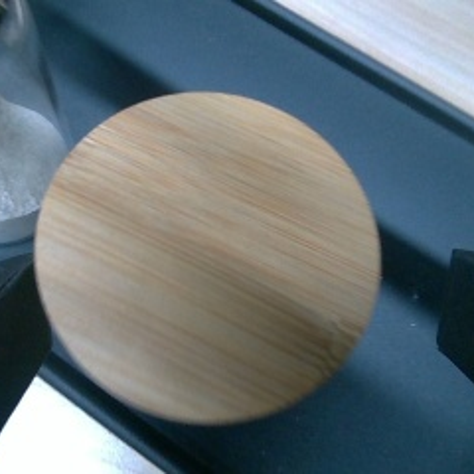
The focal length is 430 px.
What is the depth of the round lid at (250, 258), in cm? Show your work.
True size ~ 6.7 cm
Edge pixels: (34, 258), (380, 258)
Apparent size = 380 - 34 = 346 px
Distance from the camera = focal length * true size / apparent size = 430 * 6.7 / 346 = 8.3 cm
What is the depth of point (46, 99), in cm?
12.8
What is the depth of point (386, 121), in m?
0.205
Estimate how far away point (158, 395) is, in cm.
7.5
